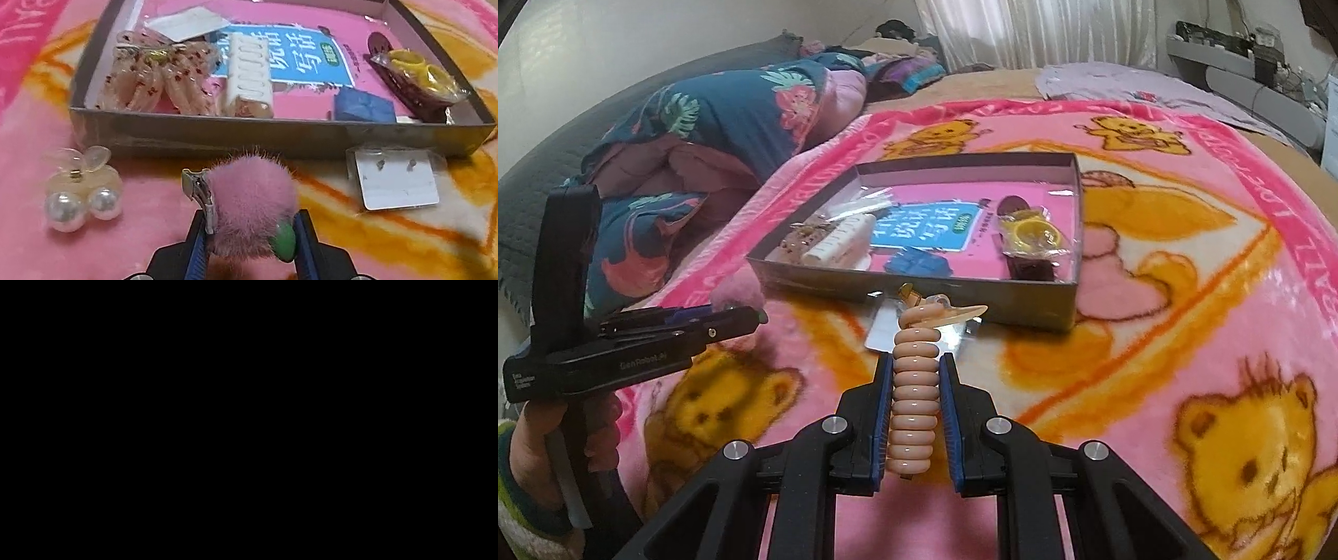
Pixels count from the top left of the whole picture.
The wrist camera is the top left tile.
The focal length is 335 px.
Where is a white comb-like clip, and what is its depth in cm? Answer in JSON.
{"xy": [250, 91], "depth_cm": 18.5}
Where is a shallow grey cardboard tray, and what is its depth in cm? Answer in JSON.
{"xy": [282, 134], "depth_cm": 18.5}
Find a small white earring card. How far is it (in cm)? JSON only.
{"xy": [399, 180], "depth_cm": 20.0}
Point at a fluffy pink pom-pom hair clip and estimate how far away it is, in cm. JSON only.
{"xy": [250, 203], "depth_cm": 10.1}
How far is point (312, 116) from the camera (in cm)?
23.7
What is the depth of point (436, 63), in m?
0.289
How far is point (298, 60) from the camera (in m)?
0.276
